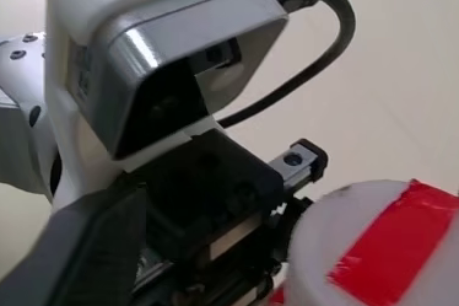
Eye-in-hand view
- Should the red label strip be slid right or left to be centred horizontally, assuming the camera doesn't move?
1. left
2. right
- 1
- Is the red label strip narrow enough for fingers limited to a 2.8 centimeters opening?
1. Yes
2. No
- 1
